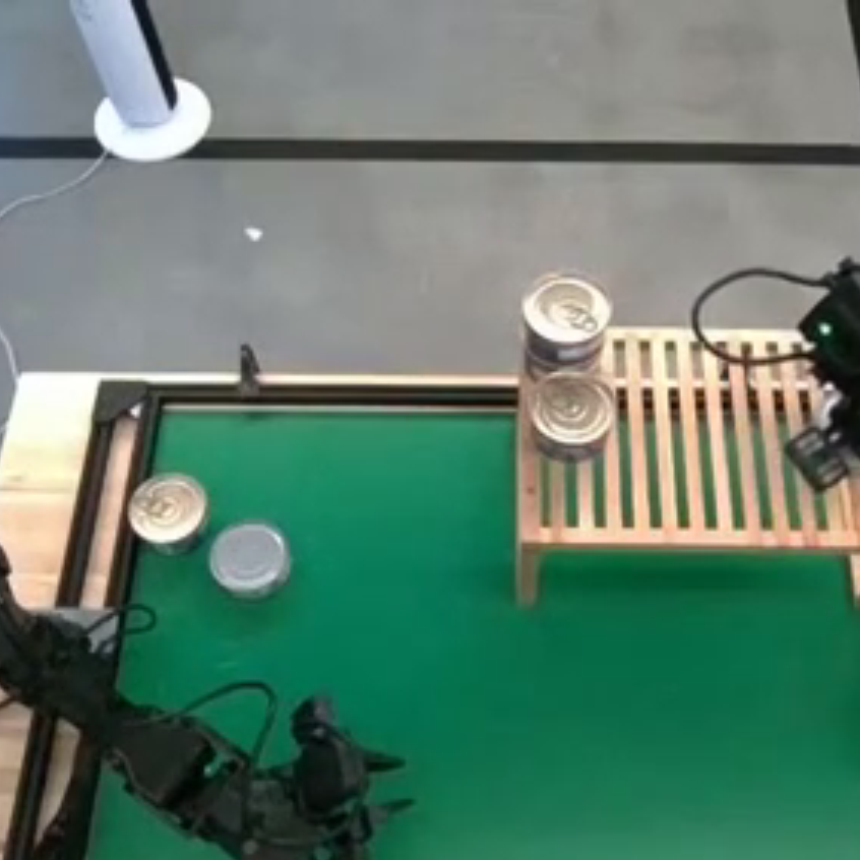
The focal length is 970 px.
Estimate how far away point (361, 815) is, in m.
0.887
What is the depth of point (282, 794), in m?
0.849
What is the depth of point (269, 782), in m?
0.850
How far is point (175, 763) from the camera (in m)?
0.786
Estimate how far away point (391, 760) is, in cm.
94.8
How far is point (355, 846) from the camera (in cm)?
85.8
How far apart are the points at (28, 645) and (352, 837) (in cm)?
33.4
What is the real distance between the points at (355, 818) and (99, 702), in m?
0.263
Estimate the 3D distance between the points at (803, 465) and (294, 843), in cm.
54.1
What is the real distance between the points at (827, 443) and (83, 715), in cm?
65.5
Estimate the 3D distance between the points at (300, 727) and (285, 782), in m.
0.078
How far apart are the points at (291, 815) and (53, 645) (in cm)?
22.4
